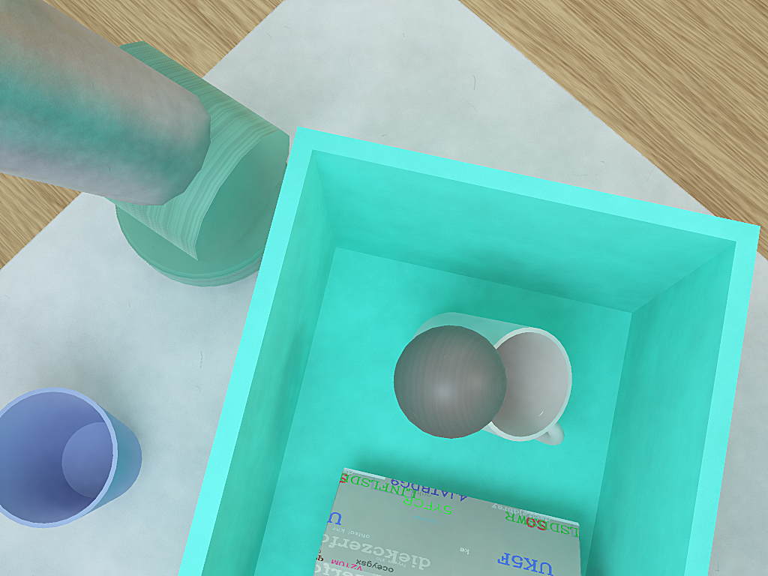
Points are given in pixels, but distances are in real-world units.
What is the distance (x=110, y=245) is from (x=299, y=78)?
0.21 m

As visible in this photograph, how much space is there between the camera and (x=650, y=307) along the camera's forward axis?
0.65 metres

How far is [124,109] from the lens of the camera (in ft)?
1.43

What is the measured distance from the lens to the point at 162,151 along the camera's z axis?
49.2cm

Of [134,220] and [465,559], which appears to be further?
[134,220]

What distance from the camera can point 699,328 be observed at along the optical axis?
52.0 cm

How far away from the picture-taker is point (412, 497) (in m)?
0.62

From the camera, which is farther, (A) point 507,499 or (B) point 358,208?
(A) point 507,499

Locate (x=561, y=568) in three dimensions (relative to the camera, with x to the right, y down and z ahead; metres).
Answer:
(0.116, 0.183, 0.588)

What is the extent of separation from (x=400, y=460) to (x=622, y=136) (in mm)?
943

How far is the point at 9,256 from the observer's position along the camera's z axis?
1426mm

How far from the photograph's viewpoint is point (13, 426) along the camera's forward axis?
1.986 feet

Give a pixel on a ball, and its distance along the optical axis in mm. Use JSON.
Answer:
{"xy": [450, 382], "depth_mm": 502}

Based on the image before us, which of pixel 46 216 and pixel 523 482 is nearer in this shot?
pixel 523 482

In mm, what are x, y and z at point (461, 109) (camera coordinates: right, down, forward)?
(64, -147, 741)

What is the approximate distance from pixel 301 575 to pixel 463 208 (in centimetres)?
30.5

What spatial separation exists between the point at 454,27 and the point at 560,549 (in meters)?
0.43

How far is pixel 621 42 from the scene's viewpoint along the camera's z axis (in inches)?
58.80
